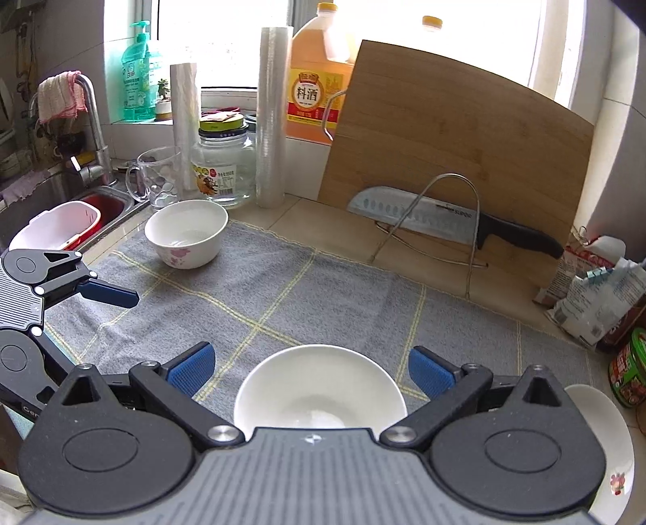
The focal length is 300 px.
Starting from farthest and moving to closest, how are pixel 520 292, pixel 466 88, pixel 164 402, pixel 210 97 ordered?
pixel 210 97 > pixel 520 292 > pixel 466 88 > pixel 164 402

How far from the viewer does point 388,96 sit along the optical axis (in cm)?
33.6

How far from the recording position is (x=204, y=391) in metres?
0.250

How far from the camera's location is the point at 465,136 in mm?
315

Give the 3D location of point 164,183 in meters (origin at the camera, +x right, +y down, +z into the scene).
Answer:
(-0.244, -0.154, 0.439)

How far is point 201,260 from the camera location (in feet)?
1.148

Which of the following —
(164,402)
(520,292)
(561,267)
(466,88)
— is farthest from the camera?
(520,292)

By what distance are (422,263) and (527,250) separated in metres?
0.156

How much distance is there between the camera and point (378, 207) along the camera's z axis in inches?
14.91

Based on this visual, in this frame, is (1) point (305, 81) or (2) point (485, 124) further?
(1) point (305, 81)

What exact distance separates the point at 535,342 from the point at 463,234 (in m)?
0.181

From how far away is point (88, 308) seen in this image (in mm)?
291

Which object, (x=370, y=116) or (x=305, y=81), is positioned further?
(x=305, y=81)

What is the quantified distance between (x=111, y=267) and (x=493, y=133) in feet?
1.766

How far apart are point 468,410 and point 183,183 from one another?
0.541 m

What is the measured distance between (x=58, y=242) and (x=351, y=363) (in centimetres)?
62.5

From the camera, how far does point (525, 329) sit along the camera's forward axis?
331 mm

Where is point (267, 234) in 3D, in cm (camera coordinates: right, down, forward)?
(-6.5, -6.0, 42.7)

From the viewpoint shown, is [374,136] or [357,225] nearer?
[374,136]

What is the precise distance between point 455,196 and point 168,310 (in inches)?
14.44

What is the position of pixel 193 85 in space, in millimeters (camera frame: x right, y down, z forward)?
(-201, -324, 408)

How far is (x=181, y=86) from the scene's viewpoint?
399 mm

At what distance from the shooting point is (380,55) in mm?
320
